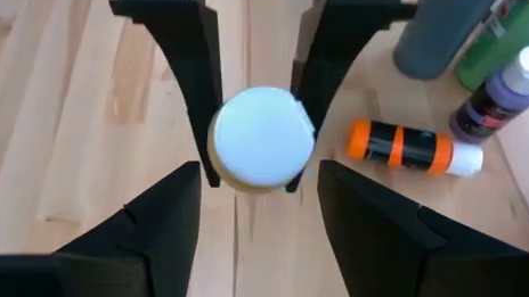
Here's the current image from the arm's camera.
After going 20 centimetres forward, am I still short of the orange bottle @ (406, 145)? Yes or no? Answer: No
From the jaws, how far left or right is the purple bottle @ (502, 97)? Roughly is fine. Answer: 18 centimetres to the right
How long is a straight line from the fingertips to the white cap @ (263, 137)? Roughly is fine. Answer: About 2 centimetres
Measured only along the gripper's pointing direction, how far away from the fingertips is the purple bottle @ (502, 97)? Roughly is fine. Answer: About 15 centimetres
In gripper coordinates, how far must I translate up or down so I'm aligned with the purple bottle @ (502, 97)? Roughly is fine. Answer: 2 centimetres down
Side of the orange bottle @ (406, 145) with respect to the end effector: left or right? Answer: Right
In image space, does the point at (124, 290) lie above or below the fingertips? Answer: Below
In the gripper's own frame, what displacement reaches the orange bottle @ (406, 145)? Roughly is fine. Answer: 12 centimetres to the right, then 7 centimetres down, then 17 centimetres forward
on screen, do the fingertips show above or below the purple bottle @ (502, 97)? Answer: Below
